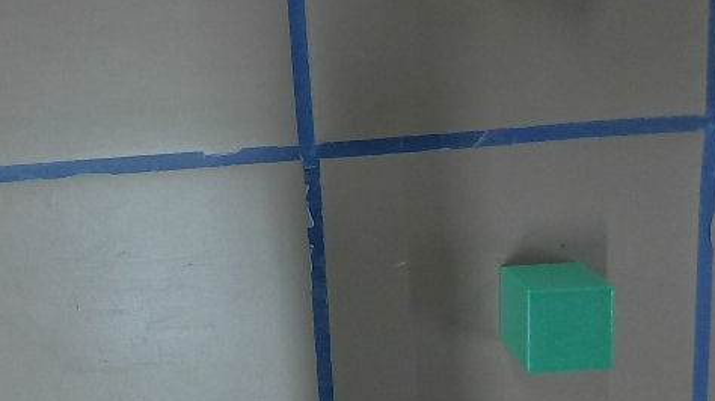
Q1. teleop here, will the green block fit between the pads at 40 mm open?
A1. Nope

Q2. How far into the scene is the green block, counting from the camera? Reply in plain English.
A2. In camera coordinates, the green block has a depth of 384 mm.

